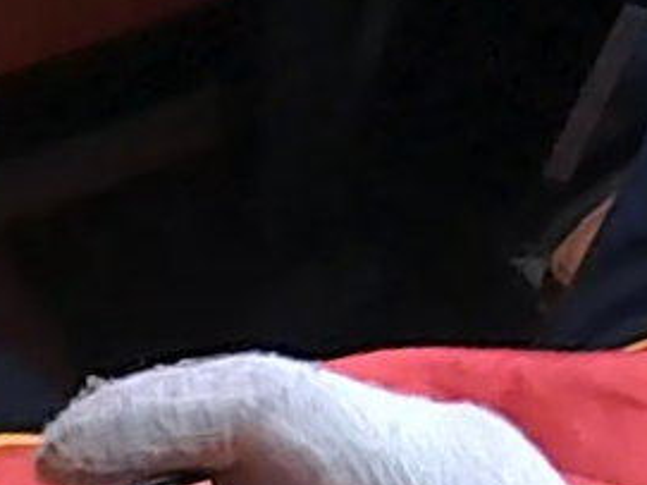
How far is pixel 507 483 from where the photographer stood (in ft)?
0.971

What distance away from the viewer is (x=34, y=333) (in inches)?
53.11

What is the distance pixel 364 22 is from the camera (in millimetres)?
1269

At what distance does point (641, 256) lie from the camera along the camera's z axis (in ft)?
2.203

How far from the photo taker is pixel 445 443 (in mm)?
295

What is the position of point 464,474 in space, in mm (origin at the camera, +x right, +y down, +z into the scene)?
(27, 45, 293)

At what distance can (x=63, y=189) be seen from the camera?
1305mm

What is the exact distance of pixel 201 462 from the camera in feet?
0.982

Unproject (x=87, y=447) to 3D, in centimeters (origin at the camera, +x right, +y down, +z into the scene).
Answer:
(-4.8, 4.2, 29.9)

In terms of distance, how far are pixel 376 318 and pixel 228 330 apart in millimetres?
147

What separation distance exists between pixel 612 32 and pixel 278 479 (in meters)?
1.069

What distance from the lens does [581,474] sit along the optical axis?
1.891ft

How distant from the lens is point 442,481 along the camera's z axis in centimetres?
29.2

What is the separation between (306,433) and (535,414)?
0.302 metres

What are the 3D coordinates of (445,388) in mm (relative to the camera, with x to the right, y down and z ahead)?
(48, 58, 596)
